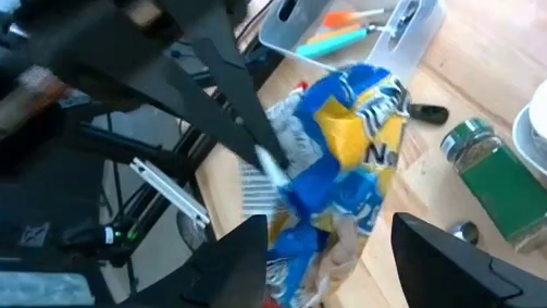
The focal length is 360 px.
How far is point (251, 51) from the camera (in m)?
0.551
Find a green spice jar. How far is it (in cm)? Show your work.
Position in the image: (521, 208)
Edges: (460, 124), (546, 242)
Apparent size = √((546 - 460)² + (242 - 124)²) = 146 px
Physical size ≈ 10.8 cm
Distance = focal length · physical size / apparent size = 360 · 10.8 / 146 = 26.6 cm
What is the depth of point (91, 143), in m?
0.504
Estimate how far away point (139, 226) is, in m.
0.690
